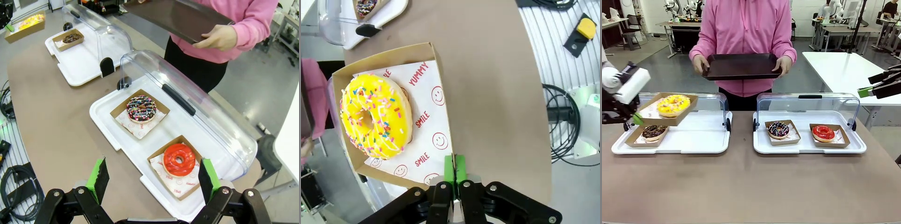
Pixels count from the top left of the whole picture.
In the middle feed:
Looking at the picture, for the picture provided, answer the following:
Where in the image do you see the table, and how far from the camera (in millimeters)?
[502,107], 380 millimeters

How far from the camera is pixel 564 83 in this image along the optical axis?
0.429m

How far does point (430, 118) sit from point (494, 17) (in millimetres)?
310

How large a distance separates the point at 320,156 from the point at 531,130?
3.638 m

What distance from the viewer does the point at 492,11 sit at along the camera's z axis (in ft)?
1.091

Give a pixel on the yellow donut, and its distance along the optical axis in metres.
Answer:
(376, 116), 0.146 metres

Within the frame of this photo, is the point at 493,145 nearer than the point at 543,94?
No

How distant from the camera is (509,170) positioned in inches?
16.03

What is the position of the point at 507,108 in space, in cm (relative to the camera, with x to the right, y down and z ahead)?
(13.2, -1.3, 37.6)

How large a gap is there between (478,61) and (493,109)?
0.381 feet

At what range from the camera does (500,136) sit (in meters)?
0.396

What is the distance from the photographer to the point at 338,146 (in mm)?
2169

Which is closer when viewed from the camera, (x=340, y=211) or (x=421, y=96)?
(x=421, y=96)

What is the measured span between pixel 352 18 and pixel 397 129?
0.571m

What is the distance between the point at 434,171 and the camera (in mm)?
174

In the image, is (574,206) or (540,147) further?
(574,206)

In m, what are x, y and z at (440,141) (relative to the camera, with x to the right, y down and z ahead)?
(-0.009, 0.026, 0.162)

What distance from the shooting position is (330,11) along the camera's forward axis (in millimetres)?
292

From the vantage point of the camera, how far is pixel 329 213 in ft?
11.087
